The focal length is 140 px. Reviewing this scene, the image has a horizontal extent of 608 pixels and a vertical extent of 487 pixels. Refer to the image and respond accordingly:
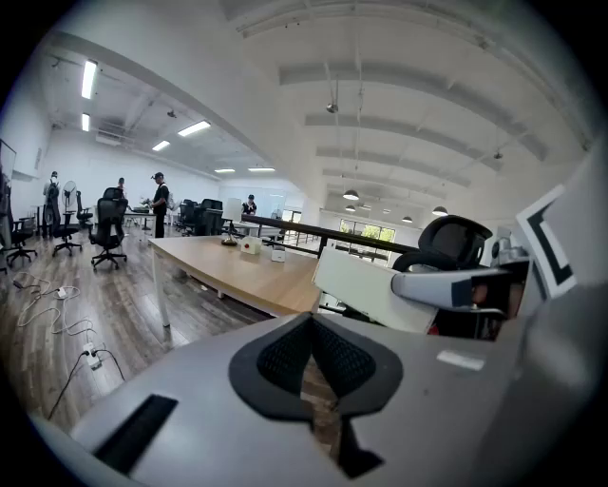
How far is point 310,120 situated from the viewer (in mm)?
2982

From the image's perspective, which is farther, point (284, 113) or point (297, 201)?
point (297, 201)

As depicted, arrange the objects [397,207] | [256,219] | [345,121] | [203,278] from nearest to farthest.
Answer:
[203,278] < [256,219] < [345,121] < [397,207]

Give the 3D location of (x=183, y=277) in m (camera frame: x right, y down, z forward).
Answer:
(-1.830, 0.509, 1.747)

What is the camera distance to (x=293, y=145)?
3044 mm

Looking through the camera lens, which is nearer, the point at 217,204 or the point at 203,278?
the point at 203,278

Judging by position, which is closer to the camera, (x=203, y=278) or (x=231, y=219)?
(x=203, y=278)

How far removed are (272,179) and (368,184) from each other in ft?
12.13

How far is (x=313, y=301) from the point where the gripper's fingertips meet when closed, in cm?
43.2

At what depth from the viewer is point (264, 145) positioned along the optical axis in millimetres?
2174

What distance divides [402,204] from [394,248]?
534.8 cm

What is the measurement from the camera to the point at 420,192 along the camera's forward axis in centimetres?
416.4

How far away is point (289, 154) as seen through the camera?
3.03 meters

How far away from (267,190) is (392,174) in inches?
178.78

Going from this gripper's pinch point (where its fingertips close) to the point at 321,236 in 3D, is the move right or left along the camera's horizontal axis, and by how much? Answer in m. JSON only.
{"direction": "right", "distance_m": 0.134}

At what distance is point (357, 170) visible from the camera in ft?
15.09

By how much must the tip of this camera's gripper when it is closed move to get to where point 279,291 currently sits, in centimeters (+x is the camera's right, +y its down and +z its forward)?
(-10.9, 13.5, 42.9)

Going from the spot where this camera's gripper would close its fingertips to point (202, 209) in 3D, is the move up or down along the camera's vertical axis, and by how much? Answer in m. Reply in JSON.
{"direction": "up", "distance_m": 0.548}

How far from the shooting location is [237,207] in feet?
3.48

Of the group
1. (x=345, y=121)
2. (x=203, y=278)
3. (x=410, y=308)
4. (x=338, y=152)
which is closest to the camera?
(x=410, y=308)

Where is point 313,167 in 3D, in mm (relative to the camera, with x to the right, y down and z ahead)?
(251, -2591, 4577)

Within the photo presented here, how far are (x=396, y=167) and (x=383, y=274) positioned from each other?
5.14 m

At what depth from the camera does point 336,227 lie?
5804 millimetres

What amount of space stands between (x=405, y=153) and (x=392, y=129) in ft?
3.27

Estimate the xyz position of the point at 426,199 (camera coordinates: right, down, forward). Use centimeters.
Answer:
(471.5, -173.3, 452.5)

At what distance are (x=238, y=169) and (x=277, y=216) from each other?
256.3cm

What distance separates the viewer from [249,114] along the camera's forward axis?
1622mm
